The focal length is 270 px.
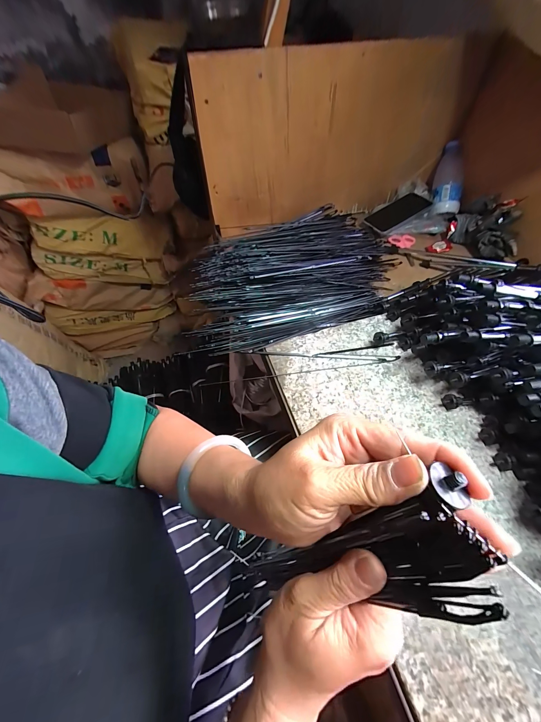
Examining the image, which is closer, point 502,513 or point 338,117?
point 502,513

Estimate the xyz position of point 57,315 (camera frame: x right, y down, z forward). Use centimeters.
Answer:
(-94.1, -20.3, 119.6)

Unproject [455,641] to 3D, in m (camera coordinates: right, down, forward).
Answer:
(0.162, 0.246, 0.237)

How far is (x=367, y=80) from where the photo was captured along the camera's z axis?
490mm

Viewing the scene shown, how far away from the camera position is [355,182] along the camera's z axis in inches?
26.74

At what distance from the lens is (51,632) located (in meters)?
0.16

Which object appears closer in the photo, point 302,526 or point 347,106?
point 302,526

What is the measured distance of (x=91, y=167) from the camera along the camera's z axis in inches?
31.58

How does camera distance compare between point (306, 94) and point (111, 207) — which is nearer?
point (306, 94)

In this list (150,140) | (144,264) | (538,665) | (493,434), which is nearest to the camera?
(538,665)

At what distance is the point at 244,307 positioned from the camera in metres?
0.47

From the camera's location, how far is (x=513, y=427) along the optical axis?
0.31 m

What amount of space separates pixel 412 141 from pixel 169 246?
2.799ft

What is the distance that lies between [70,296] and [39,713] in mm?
1315

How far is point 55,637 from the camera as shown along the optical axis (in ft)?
0.52

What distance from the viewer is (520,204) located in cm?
53.8

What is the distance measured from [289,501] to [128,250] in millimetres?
1150

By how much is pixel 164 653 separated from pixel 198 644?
9.7cm

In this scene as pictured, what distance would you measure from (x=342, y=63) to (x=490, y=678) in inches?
30.84

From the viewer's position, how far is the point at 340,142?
1.920 feet

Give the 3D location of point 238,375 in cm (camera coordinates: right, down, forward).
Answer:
(-11.1, 4.8, 92.6)

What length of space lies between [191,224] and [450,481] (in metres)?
1.04

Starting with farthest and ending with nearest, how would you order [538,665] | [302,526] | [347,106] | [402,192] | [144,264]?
[144,264], [402,192], [347,106], [538,665], [302,526]
